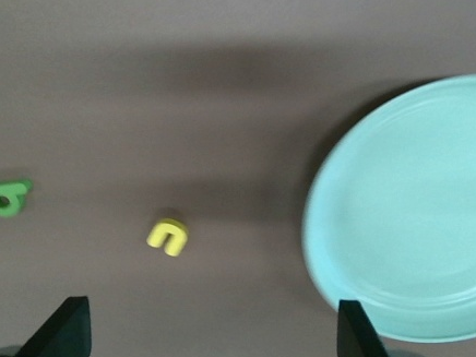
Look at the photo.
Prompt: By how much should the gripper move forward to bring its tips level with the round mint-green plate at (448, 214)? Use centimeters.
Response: ~13.7 centimeters.

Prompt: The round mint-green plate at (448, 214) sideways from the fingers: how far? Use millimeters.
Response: 156 millimeters to the right.

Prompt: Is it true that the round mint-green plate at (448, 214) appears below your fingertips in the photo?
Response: No.

